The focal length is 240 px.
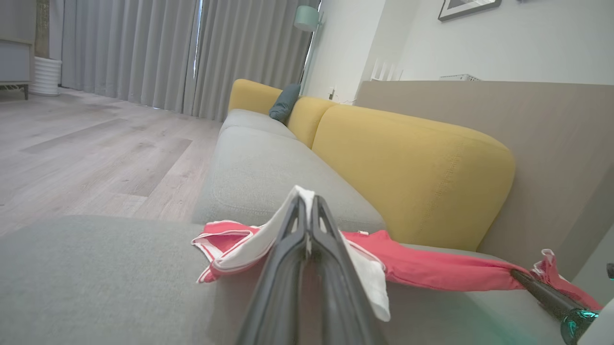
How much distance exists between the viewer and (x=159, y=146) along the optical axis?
1801 millimetres

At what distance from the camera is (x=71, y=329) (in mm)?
191

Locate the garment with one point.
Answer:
(431, 269)

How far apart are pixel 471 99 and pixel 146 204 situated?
57.74 inches

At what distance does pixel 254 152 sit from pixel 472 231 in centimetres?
82.2

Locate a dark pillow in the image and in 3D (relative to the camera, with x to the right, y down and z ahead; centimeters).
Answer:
(285, 103), at (-22.1, -80.5, 238.4)

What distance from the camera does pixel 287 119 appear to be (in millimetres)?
2455

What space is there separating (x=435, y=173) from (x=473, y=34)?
3.763 ft

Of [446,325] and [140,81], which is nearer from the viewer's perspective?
[446,325]

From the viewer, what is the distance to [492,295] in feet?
1.330

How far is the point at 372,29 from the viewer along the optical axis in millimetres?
1784

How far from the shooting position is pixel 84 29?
107.90 inches

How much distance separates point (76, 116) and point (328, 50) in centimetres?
253.1

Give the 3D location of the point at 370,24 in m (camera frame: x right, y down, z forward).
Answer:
(0.509, -1.266, 1.842)

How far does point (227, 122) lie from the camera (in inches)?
68.22

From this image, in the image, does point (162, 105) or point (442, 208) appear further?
point (162, 105)

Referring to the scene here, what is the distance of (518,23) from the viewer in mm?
1036

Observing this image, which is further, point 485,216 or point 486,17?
point 486,17

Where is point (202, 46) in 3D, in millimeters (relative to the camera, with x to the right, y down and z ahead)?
(-1422, -1860, 3142)
